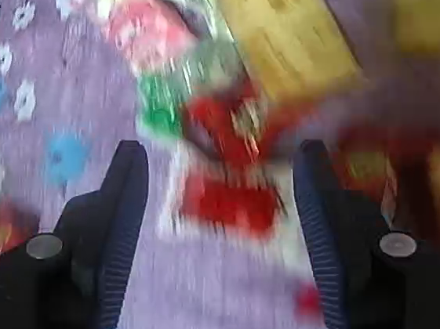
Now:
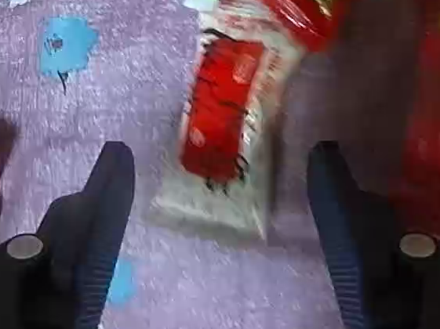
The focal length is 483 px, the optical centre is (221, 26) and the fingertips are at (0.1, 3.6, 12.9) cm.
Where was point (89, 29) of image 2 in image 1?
[82, 147]
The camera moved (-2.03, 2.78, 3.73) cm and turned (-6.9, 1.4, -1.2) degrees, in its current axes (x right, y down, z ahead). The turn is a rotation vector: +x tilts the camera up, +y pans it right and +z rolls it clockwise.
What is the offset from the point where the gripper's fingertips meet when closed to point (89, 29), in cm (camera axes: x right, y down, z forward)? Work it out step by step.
Same point in image 1: (82, 147)
Lens distortion: too large to triangulate
Estimated depth ≈ 17.9 cm
Right of the camera = (x − centre x) × depth ÷ focal length = (89 − 221) × 17.9 ÷ 483 = -4.9 cm
Down from the camera = (y − centre y) × depth ÷ focal length = (29 − 26) × 17.9 ÷ 483 = 0.1 cm
From the fingertips = (right, down, depth) − fingertips = (-4.9, 0.1, 17.9) − (0.1, 3.6, 12.9) = (-5.0, -3.5, 5.0) cm
If I closed now, would that point be between the fingertips? no
